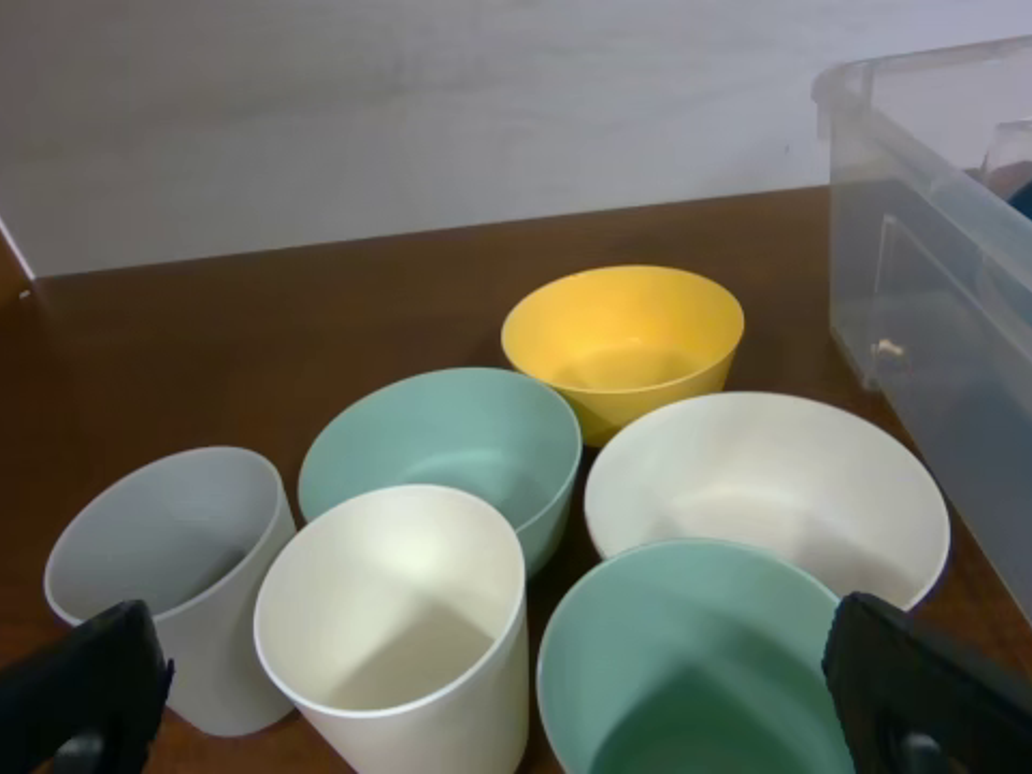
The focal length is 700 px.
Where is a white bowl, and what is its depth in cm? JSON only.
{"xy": [755, 469], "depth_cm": 29.5}
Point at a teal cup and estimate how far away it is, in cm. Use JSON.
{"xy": [689, 626], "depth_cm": 20.2}
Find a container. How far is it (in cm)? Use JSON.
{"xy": [1024, 362], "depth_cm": 20.6}
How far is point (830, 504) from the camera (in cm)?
27.8
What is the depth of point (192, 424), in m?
0.43
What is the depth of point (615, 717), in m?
0.21
